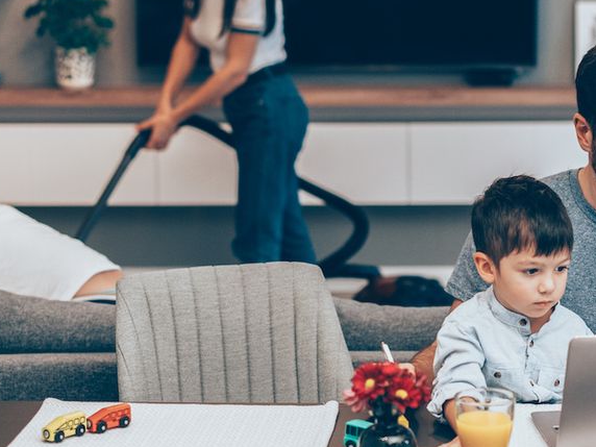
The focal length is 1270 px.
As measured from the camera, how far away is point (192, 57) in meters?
4.51

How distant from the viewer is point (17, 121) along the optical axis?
197 inches

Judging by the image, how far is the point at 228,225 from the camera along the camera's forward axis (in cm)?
515

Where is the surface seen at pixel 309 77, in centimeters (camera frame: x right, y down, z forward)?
(5, -58, 506)

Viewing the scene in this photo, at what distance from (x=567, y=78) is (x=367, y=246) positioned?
3.41ft

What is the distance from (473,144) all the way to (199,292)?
9.17 ft

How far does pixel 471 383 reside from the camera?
1616 mm

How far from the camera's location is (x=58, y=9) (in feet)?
15.7

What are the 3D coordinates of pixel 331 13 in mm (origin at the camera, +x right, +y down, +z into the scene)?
(131, -812, 4909)

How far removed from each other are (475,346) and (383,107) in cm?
327

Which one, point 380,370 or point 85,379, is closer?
point 380,370

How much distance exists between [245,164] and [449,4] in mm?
1286

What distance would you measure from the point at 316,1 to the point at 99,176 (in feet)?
3.48

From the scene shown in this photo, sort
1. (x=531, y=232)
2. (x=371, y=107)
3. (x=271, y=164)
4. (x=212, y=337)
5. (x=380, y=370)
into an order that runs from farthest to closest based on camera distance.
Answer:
(x=371, y=107)
(x=271, y=164)
(x=212, y=337)
(x=531, y=232)
(x=380, y=370)

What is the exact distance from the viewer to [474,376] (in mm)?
1625

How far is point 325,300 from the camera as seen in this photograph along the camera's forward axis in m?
2.13

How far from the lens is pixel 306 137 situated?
484 centimetres

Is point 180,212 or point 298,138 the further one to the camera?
point 180,212

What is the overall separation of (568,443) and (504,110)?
11.5 ft

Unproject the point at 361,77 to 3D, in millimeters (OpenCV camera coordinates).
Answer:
(250, -580, 5047)

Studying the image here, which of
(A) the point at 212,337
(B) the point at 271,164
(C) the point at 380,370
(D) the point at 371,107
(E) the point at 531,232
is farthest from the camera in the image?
(D) the point at 371,107

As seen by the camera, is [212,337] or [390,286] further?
[390,286]

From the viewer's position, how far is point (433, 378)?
5.86 ft
